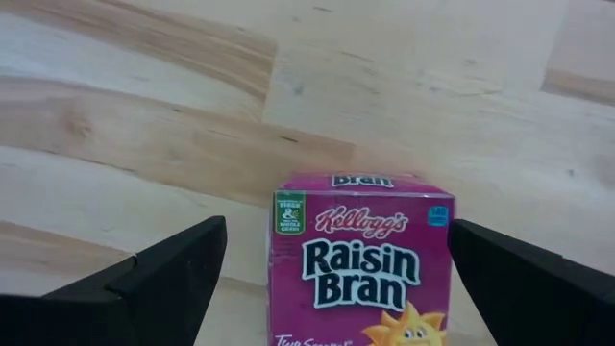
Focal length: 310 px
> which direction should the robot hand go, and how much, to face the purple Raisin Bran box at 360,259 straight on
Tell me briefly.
Approximately 1.0 cm right and 2.0 cm down.
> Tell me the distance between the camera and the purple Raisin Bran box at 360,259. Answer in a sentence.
The depth is 12.6 cm.
